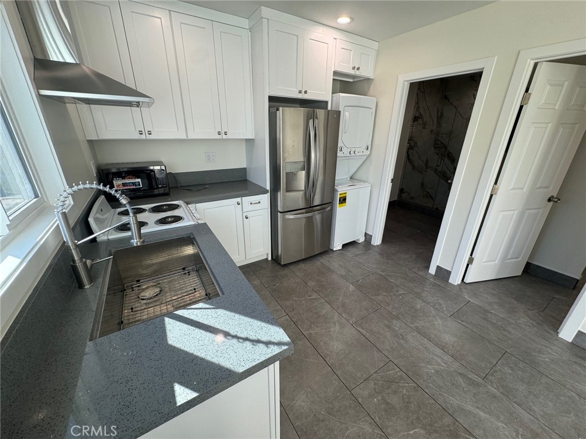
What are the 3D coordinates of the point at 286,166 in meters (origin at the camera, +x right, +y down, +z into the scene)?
(-0.06, -0.53, 2.32)

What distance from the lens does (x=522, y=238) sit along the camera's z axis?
2.40m

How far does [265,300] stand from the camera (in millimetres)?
2184

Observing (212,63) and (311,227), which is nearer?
(212,63)

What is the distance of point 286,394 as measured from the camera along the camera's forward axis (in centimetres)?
143

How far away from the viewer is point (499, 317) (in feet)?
6.67

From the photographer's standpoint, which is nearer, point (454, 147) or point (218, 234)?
point (218, 234)

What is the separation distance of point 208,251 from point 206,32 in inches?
79.9

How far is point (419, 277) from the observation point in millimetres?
2574

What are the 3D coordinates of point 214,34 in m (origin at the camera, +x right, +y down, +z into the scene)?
(-0.71, -1.67, 2.10)

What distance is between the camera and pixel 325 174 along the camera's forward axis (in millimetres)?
2588

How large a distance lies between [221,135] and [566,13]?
2.75 metres

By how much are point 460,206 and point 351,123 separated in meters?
1.44

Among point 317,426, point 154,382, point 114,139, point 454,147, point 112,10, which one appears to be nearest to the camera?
point 154,382

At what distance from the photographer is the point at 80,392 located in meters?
0.60

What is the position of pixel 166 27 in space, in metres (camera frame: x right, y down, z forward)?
(-1.05, -1.59, 1.93)

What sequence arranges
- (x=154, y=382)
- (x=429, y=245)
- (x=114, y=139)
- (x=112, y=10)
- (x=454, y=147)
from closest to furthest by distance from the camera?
(x=154, y=382) < (x=112, y=10) < (x=114, y=139) < (x=429, y=245) < (x=454, y=147)

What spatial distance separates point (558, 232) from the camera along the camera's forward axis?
2453 mm

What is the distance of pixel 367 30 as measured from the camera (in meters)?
2.43

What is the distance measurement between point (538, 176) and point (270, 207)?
2588 millimetres

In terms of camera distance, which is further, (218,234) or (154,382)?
(218,234)

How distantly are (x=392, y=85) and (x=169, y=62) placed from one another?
7.58 feet

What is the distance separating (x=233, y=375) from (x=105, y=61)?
2388mm
